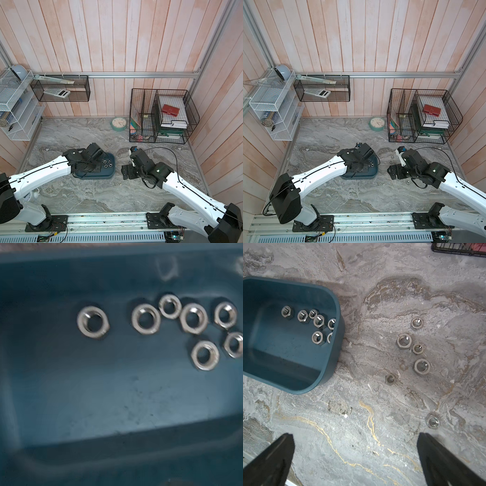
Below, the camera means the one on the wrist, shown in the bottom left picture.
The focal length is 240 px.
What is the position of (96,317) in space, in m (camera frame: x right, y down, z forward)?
(-0.019, -0.037, 0.210)

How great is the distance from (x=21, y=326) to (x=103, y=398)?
8.6 centimetres

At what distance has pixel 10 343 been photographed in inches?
8.60

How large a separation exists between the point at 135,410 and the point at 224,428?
84mm

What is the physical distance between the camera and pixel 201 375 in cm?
20.4

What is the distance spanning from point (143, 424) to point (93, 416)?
0.043m

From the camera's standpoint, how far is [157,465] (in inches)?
7.88

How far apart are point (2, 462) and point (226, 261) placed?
22.2cm

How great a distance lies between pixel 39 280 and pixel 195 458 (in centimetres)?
17.6

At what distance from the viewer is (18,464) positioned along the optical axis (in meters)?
0.219

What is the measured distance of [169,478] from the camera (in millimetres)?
183

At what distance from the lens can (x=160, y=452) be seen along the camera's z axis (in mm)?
208

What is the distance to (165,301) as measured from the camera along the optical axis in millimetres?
201

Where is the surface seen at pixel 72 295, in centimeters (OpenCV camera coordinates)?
(-3.6, -5.1, 20.4)

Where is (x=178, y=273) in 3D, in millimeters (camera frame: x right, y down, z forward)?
(44, -65, 177)

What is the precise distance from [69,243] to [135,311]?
0.076 metres

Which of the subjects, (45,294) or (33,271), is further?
(45,294)

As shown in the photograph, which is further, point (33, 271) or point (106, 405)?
point (106, 405)

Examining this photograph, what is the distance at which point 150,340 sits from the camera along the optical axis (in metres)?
0.207

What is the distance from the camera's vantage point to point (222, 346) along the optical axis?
0.647 ft

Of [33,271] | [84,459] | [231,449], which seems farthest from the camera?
[84,459]

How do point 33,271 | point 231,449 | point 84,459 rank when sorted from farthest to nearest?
point 84,459
point 231,449
point 33,271

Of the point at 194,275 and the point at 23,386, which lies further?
the point at 23,386
